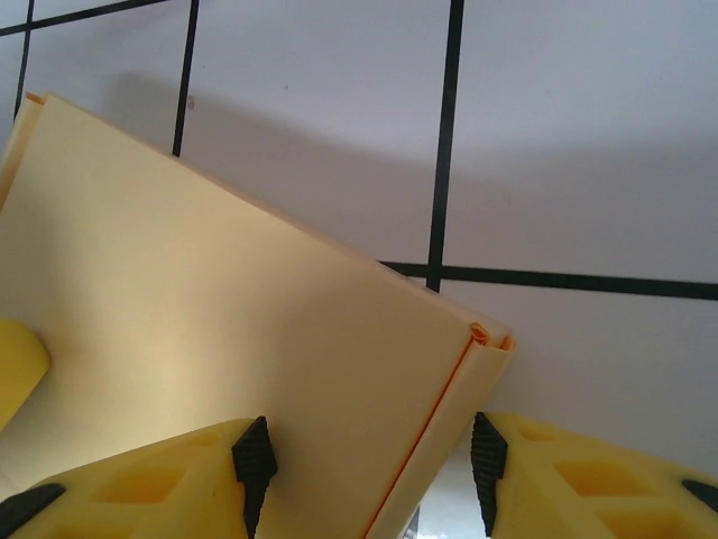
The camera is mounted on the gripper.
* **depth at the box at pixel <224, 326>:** 0.105 m.
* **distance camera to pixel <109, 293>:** 0.118 m.
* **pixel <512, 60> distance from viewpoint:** 0.119 m.
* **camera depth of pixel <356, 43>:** 0.138 m.
